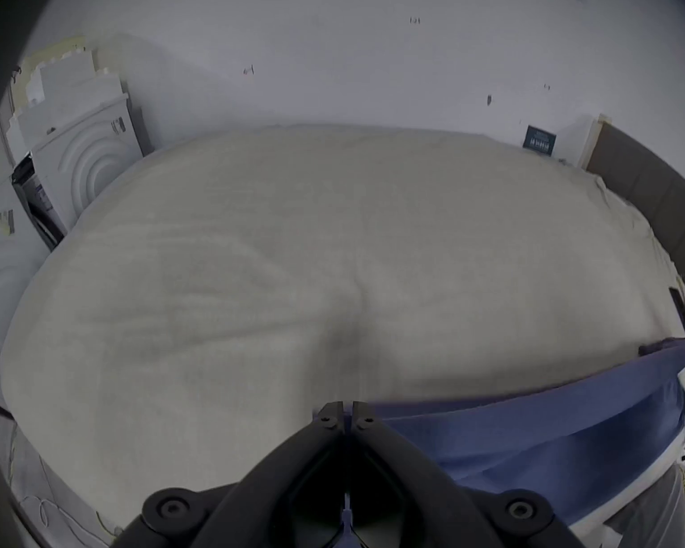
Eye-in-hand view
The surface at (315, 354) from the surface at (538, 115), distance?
131.0 centimetres

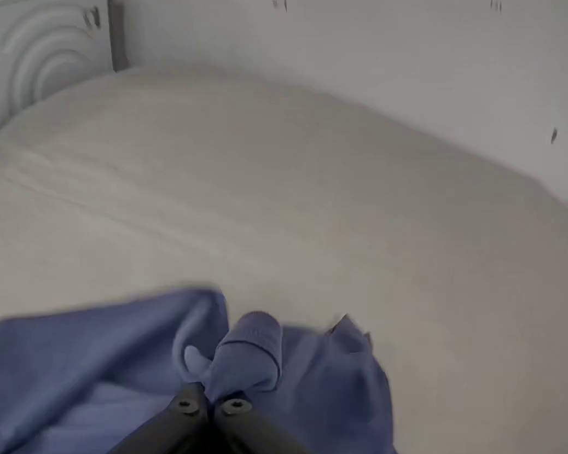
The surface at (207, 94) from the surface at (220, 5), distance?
44.2 centimetres

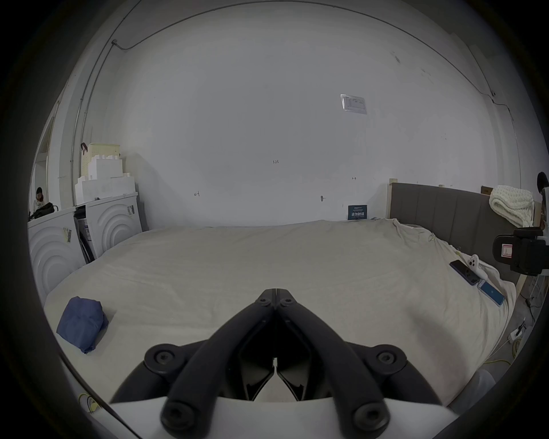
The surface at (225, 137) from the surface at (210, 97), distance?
41.0 centimetres

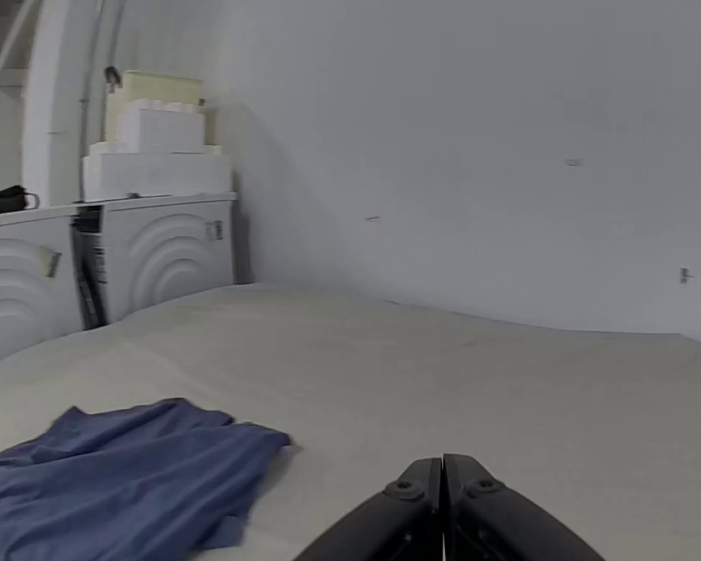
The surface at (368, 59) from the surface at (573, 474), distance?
134.9 centimetres

